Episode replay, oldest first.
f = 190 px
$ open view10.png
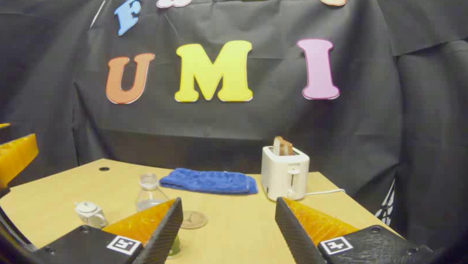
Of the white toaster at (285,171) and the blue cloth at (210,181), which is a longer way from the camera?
The blue cloth.

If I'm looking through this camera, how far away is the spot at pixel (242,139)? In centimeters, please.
77.2 centimetres.

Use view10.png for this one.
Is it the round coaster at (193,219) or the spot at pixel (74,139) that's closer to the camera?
The round coaster at (193,219).

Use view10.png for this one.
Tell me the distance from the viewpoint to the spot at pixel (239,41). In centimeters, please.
75.2 centimetres.

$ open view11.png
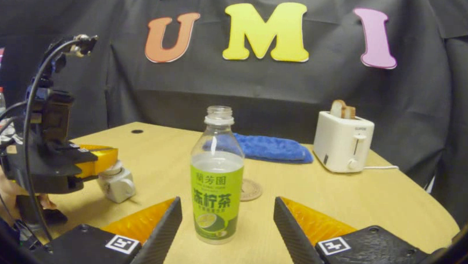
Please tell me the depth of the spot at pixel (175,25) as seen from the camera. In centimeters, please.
79.9 centimetres.

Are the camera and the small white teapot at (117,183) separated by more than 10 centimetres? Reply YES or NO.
YES.

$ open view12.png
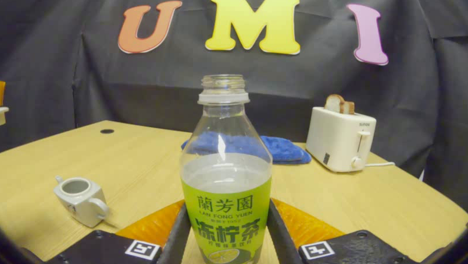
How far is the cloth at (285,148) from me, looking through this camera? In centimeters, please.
50.7 centimetres.

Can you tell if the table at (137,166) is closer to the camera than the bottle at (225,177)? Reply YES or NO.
NO.

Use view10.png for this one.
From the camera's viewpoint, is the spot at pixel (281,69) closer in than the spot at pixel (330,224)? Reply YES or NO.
NO.

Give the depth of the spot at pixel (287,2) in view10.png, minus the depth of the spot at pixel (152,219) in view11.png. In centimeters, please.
59.6 centimetres.

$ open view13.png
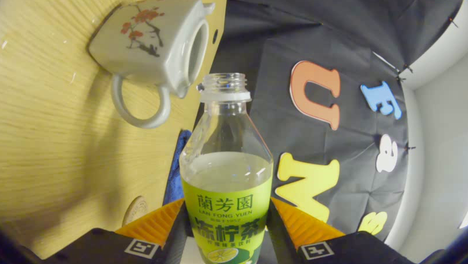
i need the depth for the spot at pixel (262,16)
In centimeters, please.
76.8 centimetres.

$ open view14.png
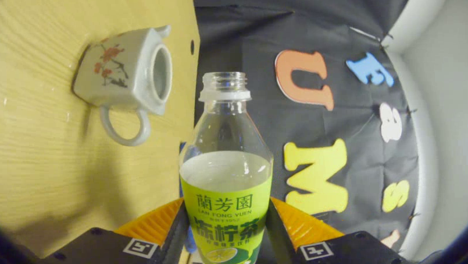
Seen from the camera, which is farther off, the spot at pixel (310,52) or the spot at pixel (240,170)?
The spot at pixel (310,52).

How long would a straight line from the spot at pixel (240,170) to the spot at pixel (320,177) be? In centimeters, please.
68.4 centimetres.

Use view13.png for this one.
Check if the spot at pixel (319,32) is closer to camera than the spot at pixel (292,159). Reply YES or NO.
NO.

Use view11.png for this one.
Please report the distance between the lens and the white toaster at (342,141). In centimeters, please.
42.0 centimetres.

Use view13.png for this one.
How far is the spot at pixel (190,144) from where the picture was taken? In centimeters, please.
11.6 centimetres.

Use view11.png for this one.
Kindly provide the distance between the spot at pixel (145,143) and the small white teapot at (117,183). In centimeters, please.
37.0 centimetres.

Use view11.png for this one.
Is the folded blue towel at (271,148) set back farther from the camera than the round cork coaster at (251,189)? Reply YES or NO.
YES.

